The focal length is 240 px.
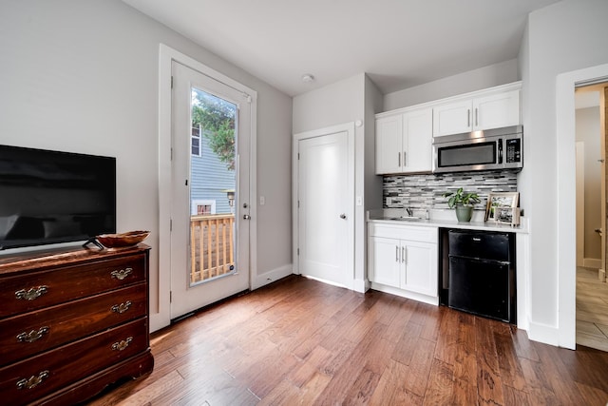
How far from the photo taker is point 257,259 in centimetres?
310

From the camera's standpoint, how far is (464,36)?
2.30 meters

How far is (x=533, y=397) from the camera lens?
1374 millimetres

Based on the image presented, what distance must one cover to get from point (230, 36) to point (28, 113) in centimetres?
168

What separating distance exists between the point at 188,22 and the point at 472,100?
298cm

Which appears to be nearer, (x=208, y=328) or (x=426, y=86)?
(x=208, y=328)

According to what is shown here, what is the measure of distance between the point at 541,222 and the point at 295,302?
2374mm

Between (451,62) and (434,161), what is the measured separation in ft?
3.77

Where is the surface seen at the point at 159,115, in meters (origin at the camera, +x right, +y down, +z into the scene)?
(-1.29, -0.78, 2.11)

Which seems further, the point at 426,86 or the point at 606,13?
the point at 426,86

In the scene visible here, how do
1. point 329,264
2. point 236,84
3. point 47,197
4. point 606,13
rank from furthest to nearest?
1. point 329,264
2. point 236,84
3. point 606,13
4. point 47,197

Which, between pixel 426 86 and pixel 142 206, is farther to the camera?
pixel 426 86

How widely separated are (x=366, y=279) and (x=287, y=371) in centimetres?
168

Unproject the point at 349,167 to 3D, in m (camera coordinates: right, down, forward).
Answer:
(0.59, -0.46, 3.09)

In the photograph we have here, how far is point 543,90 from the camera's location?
6.33 ft

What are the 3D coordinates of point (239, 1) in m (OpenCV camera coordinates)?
(-0.51, -1.60, 1.88)

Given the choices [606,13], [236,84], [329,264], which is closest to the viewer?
[606,13]

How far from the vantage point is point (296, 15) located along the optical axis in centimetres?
203

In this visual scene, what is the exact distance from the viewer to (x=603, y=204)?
10.3ft

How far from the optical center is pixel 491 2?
6.18 ft

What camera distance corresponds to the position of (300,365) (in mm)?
1661

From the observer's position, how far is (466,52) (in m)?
2.56

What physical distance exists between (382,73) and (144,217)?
122 inches
